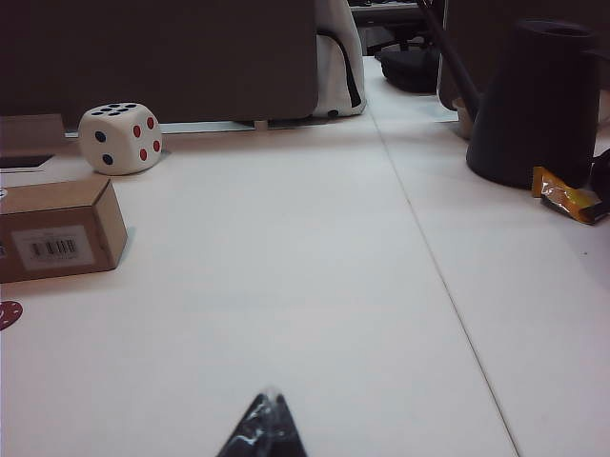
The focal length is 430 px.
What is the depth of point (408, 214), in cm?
46.9
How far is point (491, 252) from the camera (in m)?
0.398
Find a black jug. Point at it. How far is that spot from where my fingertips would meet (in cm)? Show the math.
Where the fingertips would meet: pixel (270, 395), depth: about 9.6 cm
Black jug: pixel (538, 106), depth: about 47.2 cm
Forward = object depth - fingertip depth = 47.2 - 9.6 = 37.6 cm
Right of the fingertips: about 25.5 cm
Down from the fingertips: about -16.8 cm
Total distance = sqrt(forward^2 + right^2 + down^2) = sqrt(37.6^2 + 25.5^2 + (-16.8)^2) = 48.4 cm
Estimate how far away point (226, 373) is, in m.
0.288
